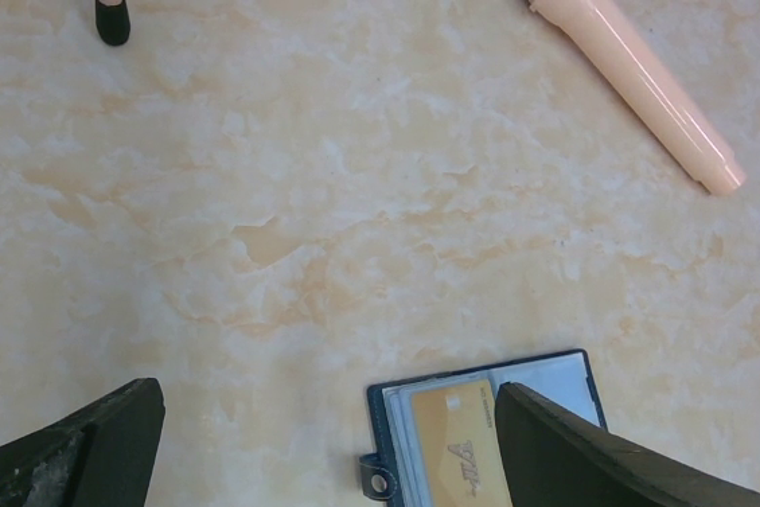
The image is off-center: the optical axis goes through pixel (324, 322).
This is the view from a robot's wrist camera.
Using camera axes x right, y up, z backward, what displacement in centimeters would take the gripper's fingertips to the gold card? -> (7.7, -3.3, -20.5)
